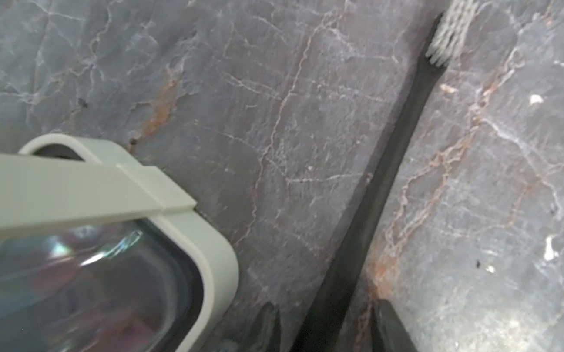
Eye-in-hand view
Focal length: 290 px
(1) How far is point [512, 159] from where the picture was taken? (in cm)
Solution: 9.0cm from the camera.
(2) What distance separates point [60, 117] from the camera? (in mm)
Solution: I'd estimate 128mm.
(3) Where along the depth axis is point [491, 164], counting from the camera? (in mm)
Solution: I'd estimate 91mm.
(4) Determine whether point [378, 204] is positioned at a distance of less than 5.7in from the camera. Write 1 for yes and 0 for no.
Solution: 1
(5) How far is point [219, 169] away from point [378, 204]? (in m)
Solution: Approximately 0.059m.
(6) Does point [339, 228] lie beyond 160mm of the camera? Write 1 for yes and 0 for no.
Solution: 0
